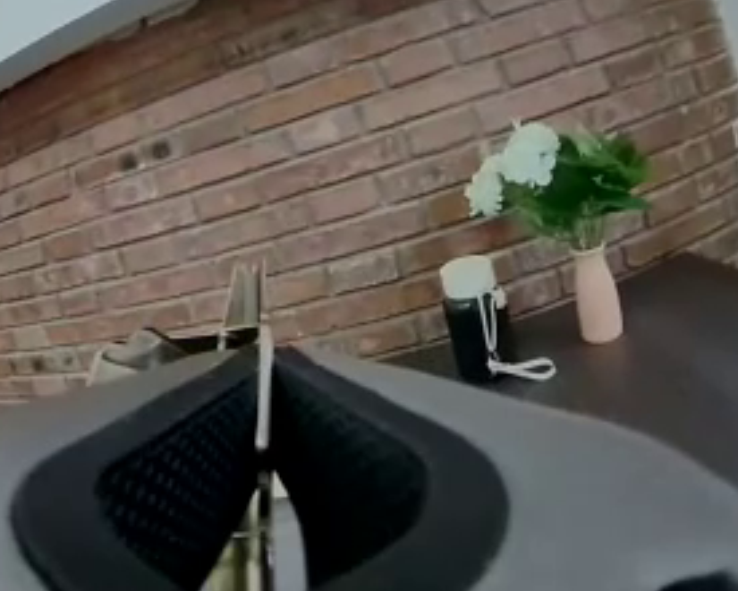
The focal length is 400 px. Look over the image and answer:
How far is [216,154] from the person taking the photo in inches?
23.53

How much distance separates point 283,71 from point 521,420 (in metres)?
0.620

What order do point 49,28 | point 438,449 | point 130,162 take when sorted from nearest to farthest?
point 438,449 → point 49,28 → point 130,162

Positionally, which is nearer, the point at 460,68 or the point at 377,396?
the point at 377,396

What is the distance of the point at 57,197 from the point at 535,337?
2.836 feet

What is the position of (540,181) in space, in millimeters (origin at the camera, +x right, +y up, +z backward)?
(196, 116, -442)

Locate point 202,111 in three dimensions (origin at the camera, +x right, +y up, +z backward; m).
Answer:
(-0.269, 0.292, -0.572)

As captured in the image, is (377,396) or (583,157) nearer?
(377,396)

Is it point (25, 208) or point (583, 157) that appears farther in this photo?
point (25, 208)

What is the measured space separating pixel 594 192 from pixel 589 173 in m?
0.023

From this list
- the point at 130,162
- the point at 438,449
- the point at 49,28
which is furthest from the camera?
the point at 130,162

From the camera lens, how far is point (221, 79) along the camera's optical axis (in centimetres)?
55.5

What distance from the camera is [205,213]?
631 mm

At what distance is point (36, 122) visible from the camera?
0.561 metres

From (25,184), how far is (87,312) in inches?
11.64

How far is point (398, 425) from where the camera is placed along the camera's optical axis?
83 millimetres

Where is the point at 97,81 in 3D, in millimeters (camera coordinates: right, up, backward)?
(-484, 358, -543)

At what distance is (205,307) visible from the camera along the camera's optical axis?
68.6cm

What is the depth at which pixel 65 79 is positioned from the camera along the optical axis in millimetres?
536

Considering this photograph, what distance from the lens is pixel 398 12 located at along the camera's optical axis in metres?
0.531

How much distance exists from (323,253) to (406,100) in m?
0.278

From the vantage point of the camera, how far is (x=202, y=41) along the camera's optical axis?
53.0 centimetres

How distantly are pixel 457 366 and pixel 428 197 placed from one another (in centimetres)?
25.1
